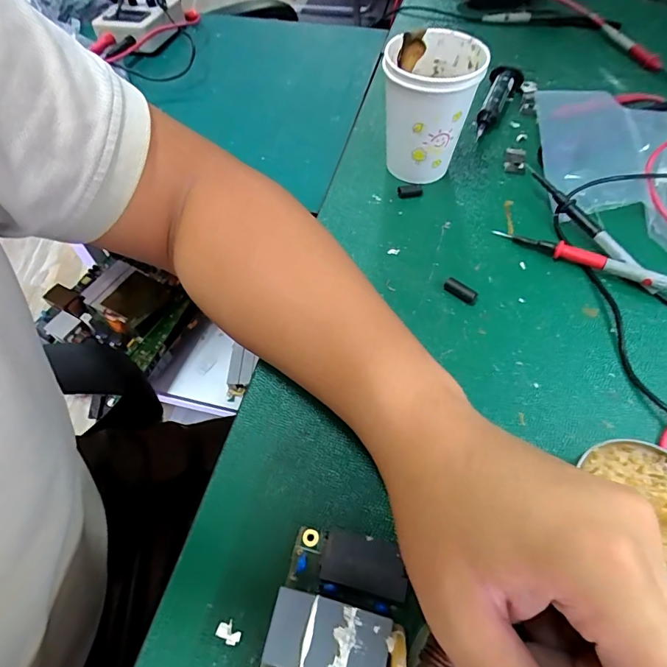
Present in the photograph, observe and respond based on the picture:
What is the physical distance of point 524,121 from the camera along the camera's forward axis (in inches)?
16.13

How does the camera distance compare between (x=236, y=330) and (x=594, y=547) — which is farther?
(x=236, y=330)

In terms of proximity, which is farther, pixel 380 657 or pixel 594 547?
pixel 380 657

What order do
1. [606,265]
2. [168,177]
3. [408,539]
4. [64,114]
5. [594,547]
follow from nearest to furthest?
[594,547]
[408,539]
[64,114]
[168,177]
[606,265]

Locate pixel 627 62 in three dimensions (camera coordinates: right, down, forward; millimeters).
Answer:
(321, -295, 467)

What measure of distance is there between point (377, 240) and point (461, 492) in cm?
21.8

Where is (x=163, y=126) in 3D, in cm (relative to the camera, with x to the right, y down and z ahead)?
(-10.2, -12.4, 25.7)

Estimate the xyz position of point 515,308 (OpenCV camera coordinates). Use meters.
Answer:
(0.124, -0.017, 0.290)

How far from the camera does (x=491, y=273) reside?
12.13 inches

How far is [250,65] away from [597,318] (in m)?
0.453

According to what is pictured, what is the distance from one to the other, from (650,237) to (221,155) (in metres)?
0.318

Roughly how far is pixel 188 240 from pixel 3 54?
112 millimetres

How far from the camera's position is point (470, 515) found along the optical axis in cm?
14.4

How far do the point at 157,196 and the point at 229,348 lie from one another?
726 mm

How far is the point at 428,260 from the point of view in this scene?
1.033ft

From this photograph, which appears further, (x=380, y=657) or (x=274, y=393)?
(x=274, y=393)

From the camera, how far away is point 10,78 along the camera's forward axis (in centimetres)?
19.1

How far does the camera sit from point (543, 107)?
1.313 ft

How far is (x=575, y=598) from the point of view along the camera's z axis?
0.120 meters

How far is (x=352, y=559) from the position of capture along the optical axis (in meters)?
0.198

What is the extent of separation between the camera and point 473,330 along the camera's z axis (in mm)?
283

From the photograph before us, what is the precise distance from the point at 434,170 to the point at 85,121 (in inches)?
9.80

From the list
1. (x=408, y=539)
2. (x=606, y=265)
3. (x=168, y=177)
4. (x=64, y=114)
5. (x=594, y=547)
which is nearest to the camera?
(x=594, y=547)
